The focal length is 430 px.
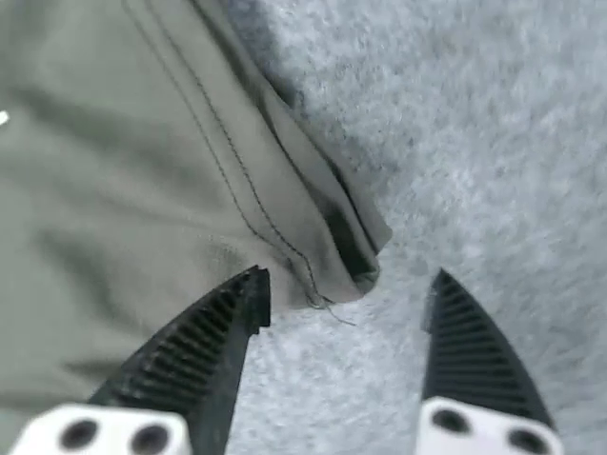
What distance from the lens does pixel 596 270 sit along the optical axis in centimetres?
17.1

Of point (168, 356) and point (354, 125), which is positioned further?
point (354, 125)

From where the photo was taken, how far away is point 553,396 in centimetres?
18.5

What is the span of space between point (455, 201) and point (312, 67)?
73 mm

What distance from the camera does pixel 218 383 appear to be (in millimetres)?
92

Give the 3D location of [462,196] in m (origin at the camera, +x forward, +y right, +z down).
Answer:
(0.164, 0.060, -0.012)

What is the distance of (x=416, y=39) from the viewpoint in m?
0.150

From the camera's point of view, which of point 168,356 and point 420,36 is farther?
point 420,36

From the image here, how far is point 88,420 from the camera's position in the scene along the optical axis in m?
0.075

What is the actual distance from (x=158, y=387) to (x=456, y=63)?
13.8cm

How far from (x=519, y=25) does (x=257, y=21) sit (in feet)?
0.295

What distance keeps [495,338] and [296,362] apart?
0.333 feet

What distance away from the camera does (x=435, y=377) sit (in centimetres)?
8.9

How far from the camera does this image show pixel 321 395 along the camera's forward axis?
7.34 inches

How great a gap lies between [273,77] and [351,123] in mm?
33

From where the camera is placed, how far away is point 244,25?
0.151 metres

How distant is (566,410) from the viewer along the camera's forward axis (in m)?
0.187

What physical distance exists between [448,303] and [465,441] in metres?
0.044

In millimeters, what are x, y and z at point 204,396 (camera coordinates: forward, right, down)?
(86, -19, 33)

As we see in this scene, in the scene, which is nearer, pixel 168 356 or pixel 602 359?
pixel 168 356

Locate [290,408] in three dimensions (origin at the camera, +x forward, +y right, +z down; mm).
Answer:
(189, -6, 78)
